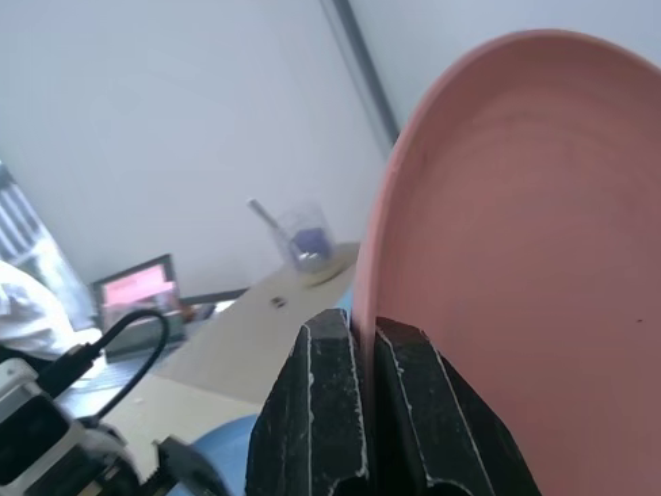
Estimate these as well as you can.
Would you say the spot at [373, 54] is behind the spot at [486, 148], depth-wise, from the camera's view? Answer yes or no.
Answer:
yes
I want to know how far the spot at [603, 54] is from the camera. No need to be exact.
Answer:
~6 in
I need to know which of the spot at [377, 346] and the spot at [592, 327] is farther from the camera.
Answer:
the spot at [592, 327]
Tell me how far into the scene the spot at [481, 208] sits, measured from the camera. No need to be exact.
Answer:
~6 in
